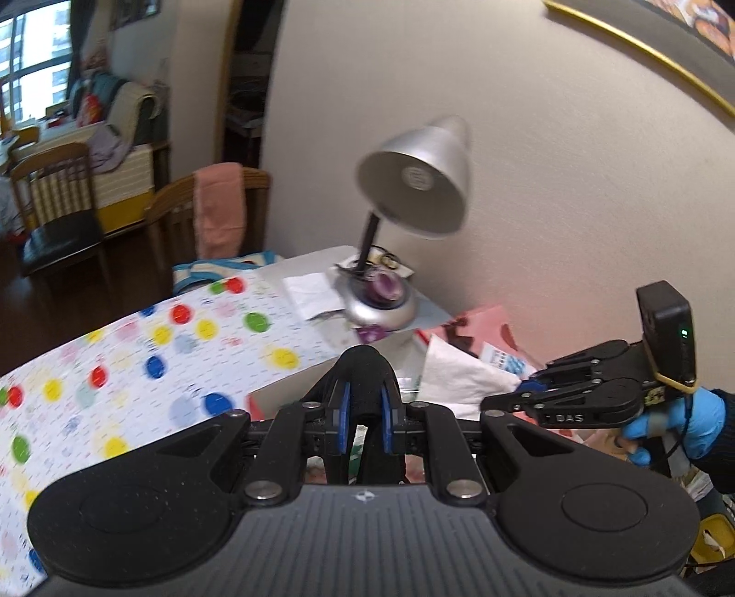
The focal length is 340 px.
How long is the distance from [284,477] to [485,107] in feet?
2.178

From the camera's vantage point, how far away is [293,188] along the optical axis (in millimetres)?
996

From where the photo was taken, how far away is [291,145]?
92.5 cm

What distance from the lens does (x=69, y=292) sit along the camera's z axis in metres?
1.267

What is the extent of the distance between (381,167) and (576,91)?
0.385 m

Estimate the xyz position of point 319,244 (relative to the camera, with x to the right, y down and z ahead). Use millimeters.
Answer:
(-133, -184, 1016)

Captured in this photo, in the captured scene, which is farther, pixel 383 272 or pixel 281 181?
pixel 281 181

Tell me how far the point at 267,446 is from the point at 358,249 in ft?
2.781

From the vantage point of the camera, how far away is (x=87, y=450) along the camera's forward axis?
336 mm

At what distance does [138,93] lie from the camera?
4.246ft

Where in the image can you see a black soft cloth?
[365,372]

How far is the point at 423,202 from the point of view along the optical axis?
40.9 cm

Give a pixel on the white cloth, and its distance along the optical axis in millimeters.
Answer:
(460, 372), 280 millimeters

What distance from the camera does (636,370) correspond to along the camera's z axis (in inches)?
7.59

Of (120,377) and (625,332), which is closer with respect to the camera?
(120,377)

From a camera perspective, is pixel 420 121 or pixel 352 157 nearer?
pixel 420 121

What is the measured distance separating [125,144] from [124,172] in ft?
0.477

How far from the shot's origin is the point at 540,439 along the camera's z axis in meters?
0.077

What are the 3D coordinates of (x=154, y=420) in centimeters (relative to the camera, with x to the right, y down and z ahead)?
(-30.4, 16.6, 41.1)
